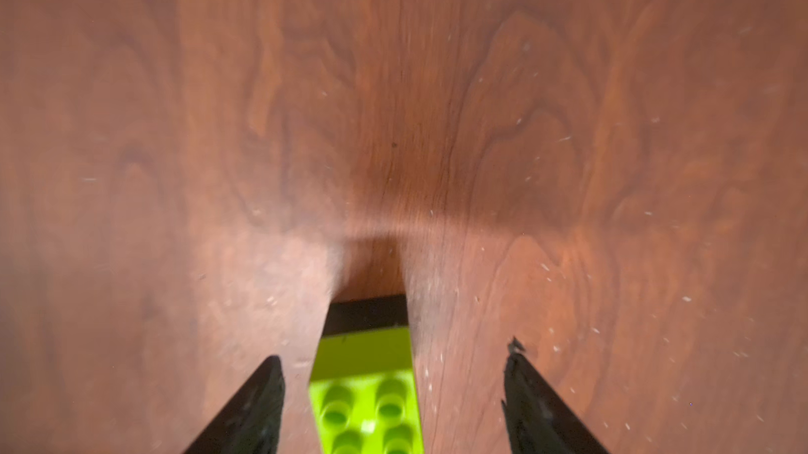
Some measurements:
how much further does the gripper need to advance to be level with the black brick at 366,315
[cm] Answer in a sentence. In the pointing direction, the distance still to close between the jaws and the black brick at 366,315 is 2.9 cm.
Is the black brick at 366,315 left or right of the gripper, and by how much? [cm] Answer in a sentence. The off-center distance of the black brick at 366,315 from the gripper centerline is 1.5 cm to the left.
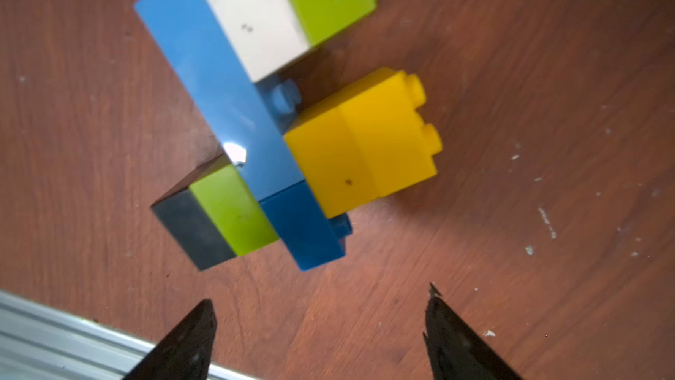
how much further does the gripper need to advance to be level with the black brick at 191,228
[cm] Answer in a sentence. In the pointing direction, the distance still to close between the jaws and the black brick at 191,228 is 1.1 cm.
Is the small blue brick at 305,224 left or right of the gripper, and by how much? [cm] Answer in a sentence. The off-center distance of the small blue brick at 305,224 from the gripper centerline is 0.8 cm to the left.
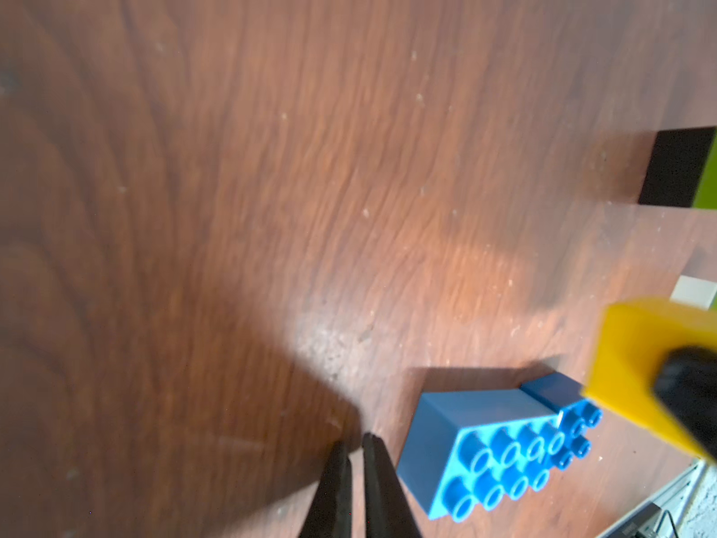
Is the longer blue brick at 481,447 left or right of the gripper, and by how much? [cm] Answer in a sentence. The off-center distance of the longer blue brick at 481,447 from the gripper centerline is 3.7 cm to the right.
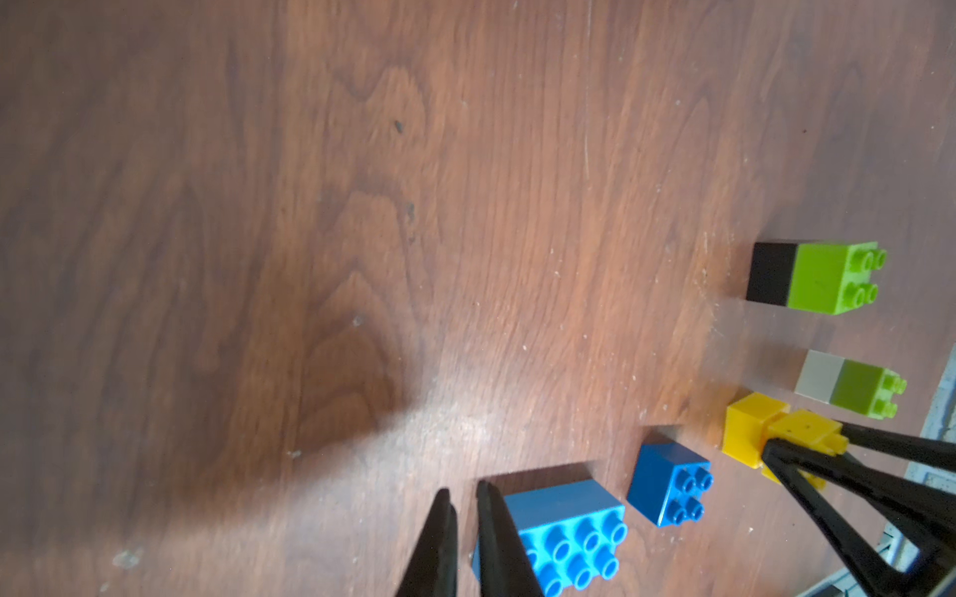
Is the longer blue brick at 563,528 left or right of the gripper, and by how much? [cm] Answer in a sentence. The off-center distance of the longer blue brick at 563,528 from the gripper centerline is 3.7 cm to the right.
